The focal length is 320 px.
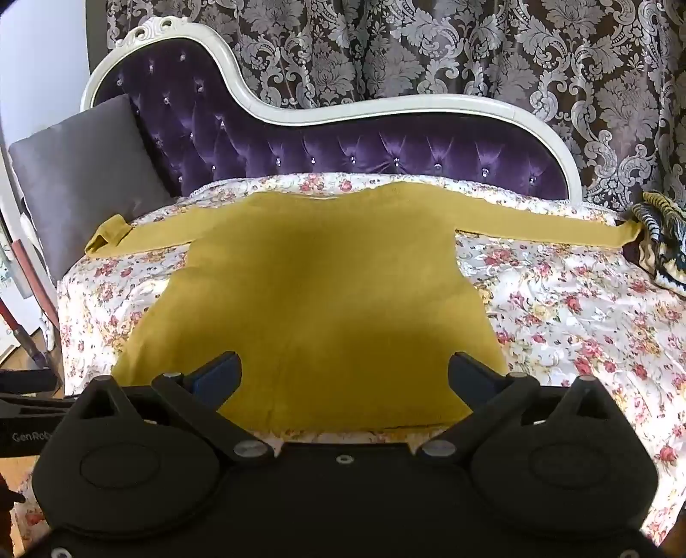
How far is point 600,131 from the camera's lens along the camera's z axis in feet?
1.501

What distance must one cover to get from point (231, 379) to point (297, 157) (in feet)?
2.333

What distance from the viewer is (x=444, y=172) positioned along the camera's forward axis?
624 mm

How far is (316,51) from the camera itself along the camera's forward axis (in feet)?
2.010

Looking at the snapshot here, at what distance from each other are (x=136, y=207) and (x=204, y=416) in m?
0.772

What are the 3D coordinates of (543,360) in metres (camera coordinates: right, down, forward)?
(0.200, 0.079, 0.273)

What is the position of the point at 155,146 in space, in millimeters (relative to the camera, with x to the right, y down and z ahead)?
(-543, -391, 742)

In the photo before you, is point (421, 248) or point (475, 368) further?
point (421, 248)

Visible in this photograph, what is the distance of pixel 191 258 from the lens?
0.467 meters

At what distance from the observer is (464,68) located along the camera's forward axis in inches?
20.84

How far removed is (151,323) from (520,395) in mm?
404

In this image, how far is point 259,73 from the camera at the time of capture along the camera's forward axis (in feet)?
2.221

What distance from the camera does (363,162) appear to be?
0.680 meters

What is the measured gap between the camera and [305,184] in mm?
669

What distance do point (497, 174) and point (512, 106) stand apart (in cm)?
15.9

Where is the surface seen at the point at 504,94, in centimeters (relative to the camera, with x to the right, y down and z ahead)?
(33.8, -40.0, 53.4)

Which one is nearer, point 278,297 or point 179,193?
point 278,297

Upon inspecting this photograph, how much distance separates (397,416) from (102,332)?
50.3cm

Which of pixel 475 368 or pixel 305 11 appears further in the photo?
pixel 305 11

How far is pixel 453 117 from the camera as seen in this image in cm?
57.8

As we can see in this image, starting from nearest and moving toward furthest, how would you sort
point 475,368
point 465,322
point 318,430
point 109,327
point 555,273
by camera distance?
1. point 475,368
2. point 318,430
3. point 465,322
4. point 555,273
5. point 109,327

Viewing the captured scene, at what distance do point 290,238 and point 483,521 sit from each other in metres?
0.474

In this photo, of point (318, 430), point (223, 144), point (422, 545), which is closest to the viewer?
point (422, 545)
